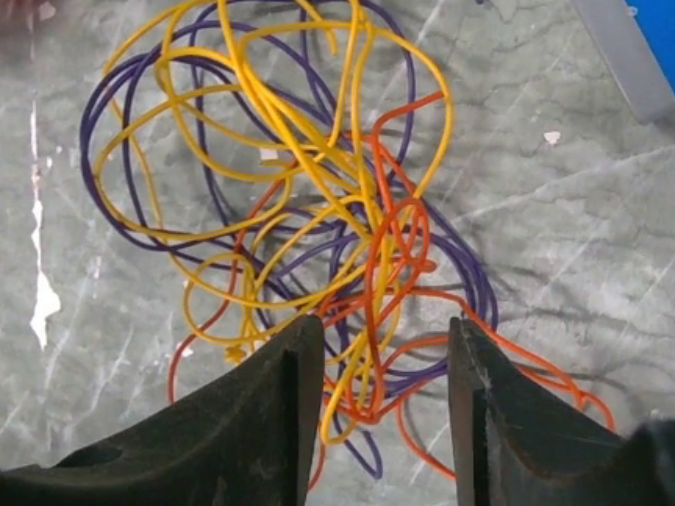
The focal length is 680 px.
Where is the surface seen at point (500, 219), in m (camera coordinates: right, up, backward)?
(0.049, 0.010, -0.199)

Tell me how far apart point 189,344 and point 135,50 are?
4.50 inches

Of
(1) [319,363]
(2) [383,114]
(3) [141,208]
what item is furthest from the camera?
(3) [141,208]

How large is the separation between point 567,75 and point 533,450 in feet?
0.444

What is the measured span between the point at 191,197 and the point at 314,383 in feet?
0.459

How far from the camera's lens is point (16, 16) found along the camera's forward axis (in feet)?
0.925

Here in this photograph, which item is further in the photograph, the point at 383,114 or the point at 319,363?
the point at 383,114

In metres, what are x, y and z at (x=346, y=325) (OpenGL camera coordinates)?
(0.004, -0.025, -0.232)

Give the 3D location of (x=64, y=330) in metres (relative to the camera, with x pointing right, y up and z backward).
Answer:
(-0.121, -0.035, -0.319)

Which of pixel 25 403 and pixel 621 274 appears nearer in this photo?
pixel 621 274

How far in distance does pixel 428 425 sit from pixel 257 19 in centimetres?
14.8

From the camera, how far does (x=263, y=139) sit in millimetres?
236

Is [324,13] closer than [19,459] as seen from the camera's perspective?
Yes

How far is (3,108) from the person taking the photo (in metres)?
0.301

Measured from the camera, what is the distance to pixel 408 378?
0.229 meters

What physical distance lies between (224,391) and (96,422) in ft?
0.820

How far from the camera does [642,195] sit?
0.176m

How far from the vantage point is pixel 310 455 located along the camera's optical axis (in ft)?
0.429

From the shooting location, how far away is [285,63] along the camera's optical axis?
0.224 meters

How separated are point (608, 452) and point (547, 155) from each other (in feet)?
0.428

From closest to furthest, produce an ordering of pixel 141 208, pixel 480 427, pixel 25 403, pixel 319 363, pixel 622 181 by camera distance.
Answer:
pixel 480 427, pixel 319 363, pixel 622 181, pixel 141 208, pixel 25 403

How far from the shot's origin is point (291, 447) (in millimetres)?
110

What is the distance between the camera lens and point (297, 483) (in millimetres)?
116
